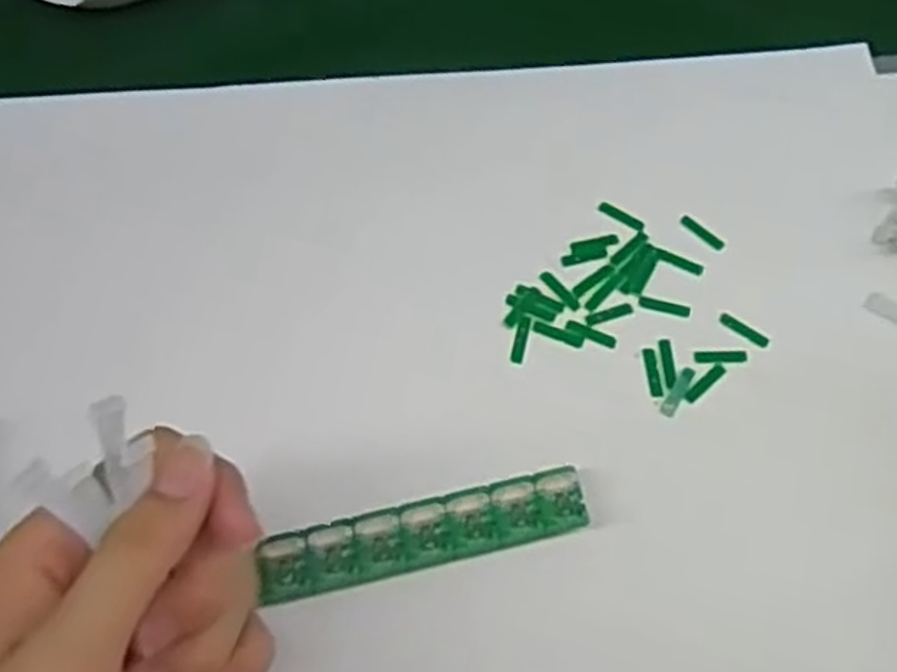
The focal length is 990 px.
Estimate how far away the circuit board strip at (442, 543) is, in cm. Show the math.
Opposite edges: (257, 575), (583, 495)
True size ~ 11.5 cm
Size in the image = sqrt((583 - 257)**2 + (575 - 495)**2) = 336 px
Distance = focal length * true size / size in the image = 990 * 11.5 / 336 = 33.9 cm
